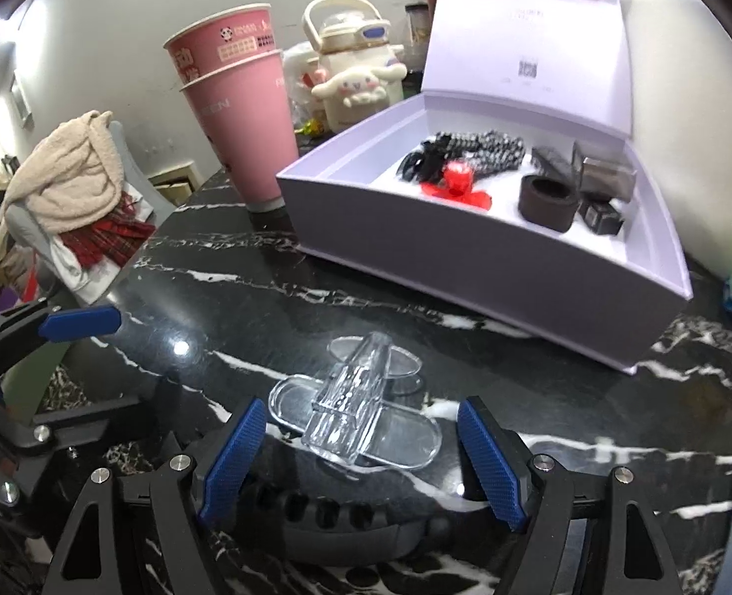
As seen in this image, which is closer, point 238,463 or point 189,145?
point 238,463

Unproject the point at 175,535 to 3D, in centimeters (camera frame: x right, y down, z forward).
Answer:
(-4.2, 5.1, 4.2)

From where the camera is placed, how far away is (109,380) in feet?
0.52

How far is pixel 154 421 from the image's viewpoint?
0.09 meters

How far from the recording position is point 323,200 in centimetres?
16.0

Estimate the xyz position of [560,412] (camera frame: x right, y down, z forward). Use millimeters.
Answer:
(88, 50, 110)

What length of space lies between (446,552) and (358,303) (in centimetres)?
13.1

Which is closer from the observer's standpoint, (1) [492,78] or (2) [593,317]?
(2) [593,317]

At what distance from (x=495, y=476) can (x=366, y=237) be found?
0.13 meters

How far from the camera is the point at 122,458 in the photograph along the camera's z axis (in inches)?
4.68

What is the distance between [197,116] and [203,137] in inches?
26.71

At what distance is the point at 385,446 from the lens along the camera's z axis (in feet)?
0.38

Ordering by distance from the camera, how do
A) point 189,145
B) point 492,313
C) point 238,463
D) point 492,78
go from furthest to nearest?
point 189,145 → point 492,78 → point 492,313 → point 238,463

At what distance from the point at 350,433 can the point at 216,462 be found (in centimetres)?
5.5

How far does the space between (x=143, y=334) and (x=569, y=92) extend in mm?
425

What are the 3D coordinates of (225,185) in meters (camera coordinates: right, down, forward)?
(-0.168, -0.138, 0.326)

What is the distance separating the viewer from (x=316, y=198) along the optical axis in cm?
16.1

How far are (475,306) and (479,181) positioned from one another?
0.448ft

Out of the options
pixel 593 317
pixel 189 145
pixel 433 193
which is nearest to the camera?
pixel 593 317

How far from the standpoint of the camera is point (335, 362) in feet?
0.48

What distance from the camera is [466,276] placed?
0.464ft

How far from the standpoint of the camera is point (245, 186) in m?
0.23
